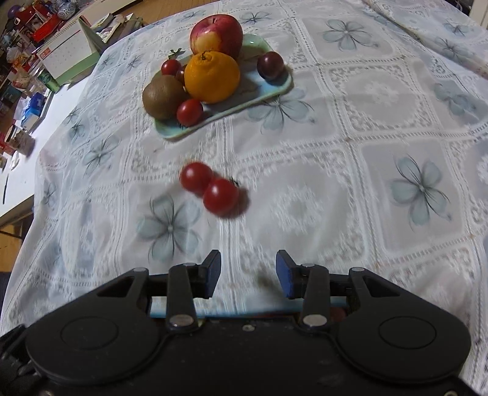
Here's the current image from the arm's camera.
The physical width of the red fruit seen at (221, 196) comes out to 3.2 cm.
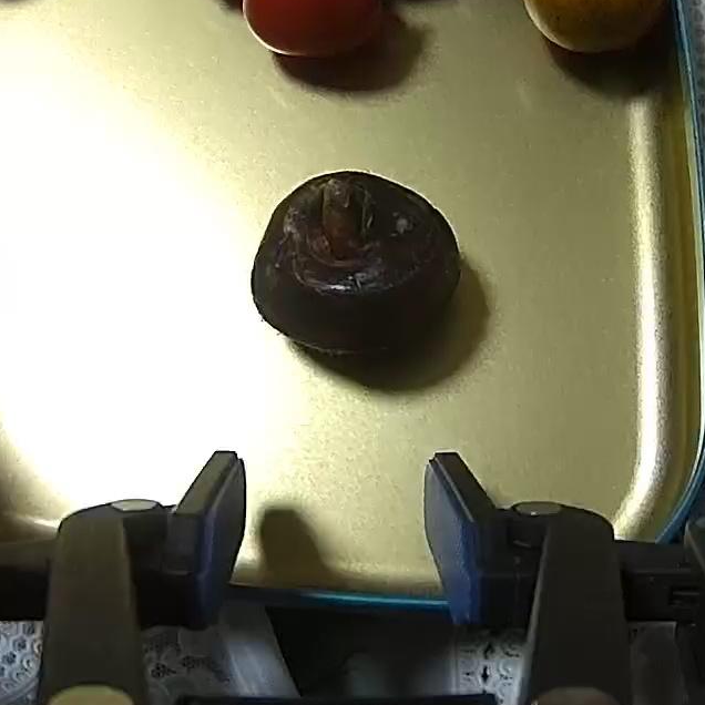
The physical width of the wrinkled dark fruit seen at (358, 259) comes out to 4.3 cm.
